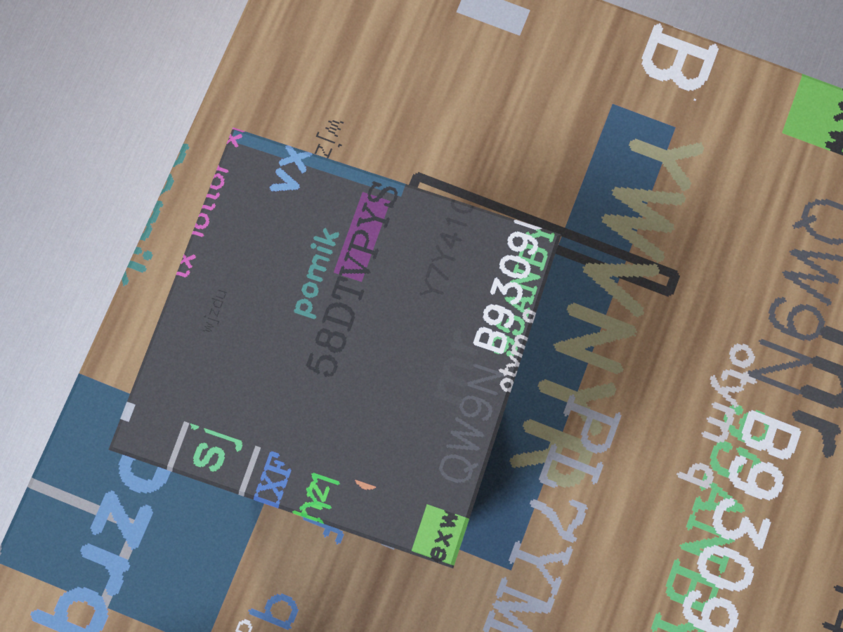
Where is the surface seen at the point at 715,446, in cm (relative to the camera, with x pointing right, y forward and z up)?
(10.9, 41.1, -4.9)

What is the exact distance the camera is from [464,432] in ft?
0.714

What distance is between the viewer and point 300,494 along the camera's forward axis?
0.707ft

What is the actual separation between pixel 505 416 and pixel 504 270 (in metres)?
0.195

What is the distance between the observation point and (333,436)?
8.56 inches

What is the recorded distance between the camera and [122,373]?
41.4cm

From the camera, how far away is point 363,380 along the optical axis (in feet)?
0.720

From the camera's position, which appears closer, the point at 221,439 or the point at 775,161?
the point at 221,439

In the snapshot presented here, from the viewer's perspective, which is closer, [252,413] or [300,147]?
[252,413]

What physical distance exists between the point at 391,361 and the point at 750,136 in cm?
26.3

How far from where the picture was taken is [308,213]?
0.226 meters

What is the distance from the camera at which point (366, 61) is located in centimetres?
43.7

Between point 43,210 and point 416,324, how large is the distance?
1148 mm

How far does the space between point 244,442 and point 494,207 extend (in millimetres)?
228

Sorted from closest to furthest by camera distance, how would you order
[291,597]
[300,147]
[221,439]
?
1. [221,439]
2. [291,597]
3. [300,147]

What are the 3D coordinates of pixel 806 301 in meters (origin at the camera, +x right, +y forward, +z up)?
(0.147, 0.421, 0.005)

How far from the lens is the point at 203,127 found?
0.431 metres
